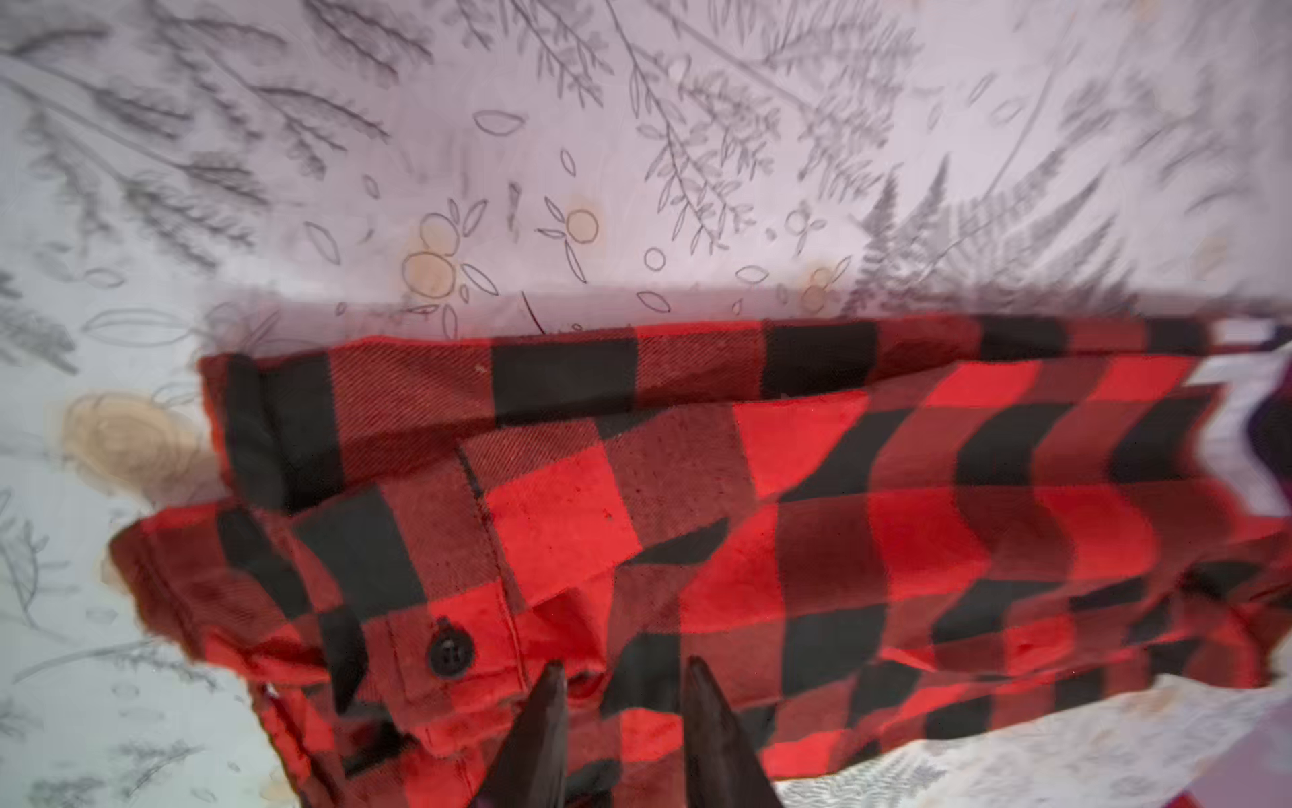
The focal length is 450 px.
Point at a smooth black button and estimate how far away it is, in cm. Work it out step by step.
Position in the image: (451, 648)
Edge pixels: (440, 677), (462, 630)
Apparent size = sqrt((462 - 440)^2 + (677 - 630)^2) = 52 px
Physical size ≈ 1.5 cm
Depth = focal length * physical size / apparent size = 450 * 1.5 / 52 = 13.0 cm
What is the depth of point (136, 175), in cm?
9.4
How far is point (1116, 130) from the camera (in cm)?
14.6
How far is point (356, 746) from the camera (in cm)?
16.7
